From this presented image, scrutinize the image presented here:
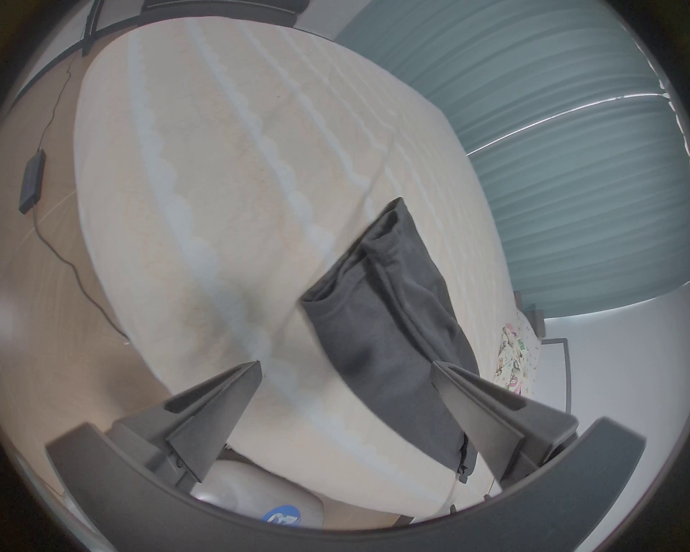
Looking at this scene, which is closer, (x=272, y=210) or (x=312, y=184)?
(x=272, y=210)

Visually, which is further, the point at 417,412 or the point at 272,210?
the point at 417,412

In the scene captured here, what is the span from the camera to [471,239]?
426 millimetres

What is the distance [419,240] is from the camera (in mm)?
219

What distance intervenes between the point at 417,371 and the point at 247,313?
0.532ft

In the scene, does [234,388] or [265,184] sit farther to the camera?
[265,184]

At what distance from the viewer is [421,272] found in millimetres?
207

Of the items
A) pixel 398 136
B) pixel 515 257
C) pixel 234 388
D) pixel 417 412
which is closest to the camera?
pixel 234 388

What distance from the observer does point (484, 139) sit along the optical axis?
3.206 feet

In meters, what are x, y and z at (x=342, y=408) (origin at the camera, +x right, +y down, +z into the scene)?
(-0.001, 0.101, 0.124)

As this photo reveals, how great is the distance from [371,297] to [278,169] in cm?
12.4

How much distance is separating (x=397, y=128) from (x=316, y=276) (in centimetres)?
32.7

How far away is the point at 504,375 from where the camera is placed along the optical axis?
45.6 cm

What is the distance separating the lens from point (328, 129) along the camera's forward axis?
0.539ft

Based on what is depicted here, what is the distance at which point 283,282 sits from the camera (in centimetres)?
11.5

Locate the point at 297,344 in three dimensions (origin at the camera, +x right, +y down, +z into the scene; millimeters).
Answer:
(-30, 44, 113)

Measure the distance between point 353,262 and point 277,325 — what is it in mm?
75

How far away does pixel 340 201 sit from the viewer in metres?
0.16

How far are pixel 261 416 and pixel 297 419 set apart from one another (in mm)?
25

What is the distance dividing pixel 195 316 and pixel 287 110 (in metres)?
0.19

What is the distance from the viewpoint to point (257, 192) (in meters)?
0.11

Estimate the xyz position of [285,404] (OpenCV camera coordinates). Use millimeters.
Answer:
(-38, 81, 101)

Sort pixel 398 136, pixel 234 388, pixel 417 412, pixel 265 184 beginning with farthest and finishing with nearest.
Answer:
pixel 398 136 > pixel 417 412 > pixel 265 184 > pixel 234 388
